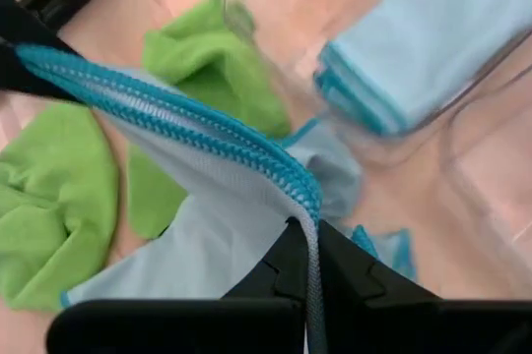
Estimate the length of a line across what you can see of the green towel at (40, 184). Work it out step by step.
Actual size ~ 19.6 cm
Edge pixels: (37, 117), (48, 310)
Size in the image = sqrt((48 - 37)**2 + (310 - 117)**2) = 193 px
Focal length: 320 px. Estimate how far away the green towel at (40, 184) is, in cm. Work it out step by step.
Distance = focal length * actual size / size in the image = 320 * 19.6 / 193 = 32.5 cm
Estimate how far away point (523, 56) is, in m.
0.258
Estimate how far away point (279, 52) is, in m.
0.305
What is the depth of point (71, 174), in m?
0.314
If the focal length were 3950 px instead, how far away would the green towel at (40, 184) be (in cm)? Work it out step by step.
Distance = focal length * actual size / size in the image = 3950 * 19.6 / 193 = 401.1 cm
